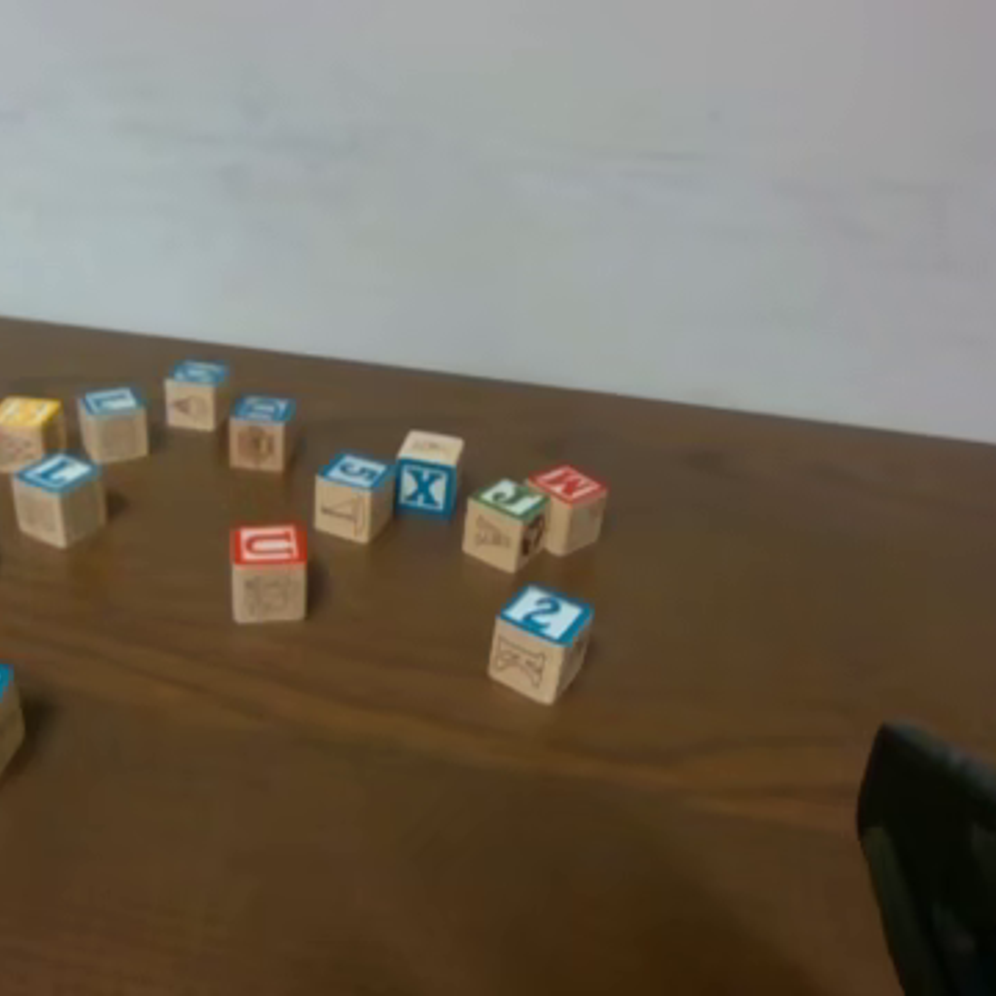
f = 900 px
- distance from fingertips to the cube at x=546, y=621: 0.258 m.
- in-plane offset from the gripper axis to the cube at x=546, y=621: 0.060 m to the right, 0.117 m down.
